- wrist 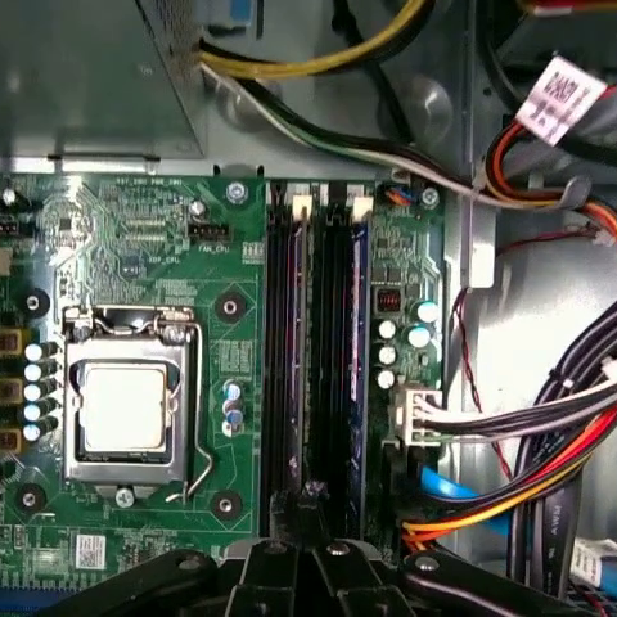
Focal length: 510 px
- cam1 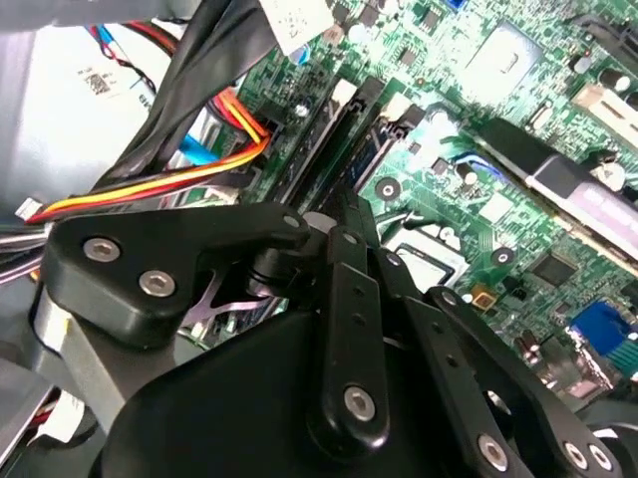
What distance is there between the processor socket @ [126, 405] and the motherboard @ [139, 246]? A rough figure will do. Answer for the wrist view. 6 centimeters
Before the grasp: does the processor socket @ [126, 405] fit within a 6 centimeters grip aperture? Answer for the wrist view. yes
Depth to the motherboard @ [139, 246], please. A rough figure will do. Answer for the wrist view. 19 centimeters
